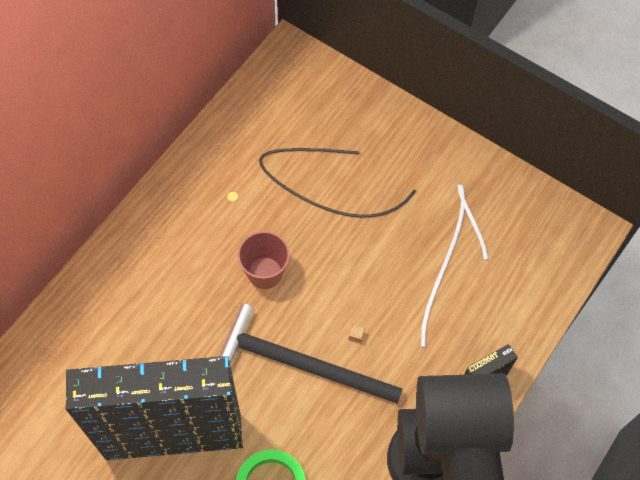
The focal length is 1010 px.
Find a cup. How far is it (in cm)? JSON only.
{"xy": [263, 258], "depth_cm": 168.5}
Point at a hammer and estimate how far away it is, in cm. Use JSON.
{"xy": [299, 359], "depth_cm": 159.0}
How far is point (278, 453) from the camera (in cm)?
152.8
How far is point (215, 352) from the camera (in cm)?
161.9
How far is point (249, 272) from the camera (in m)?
1.67
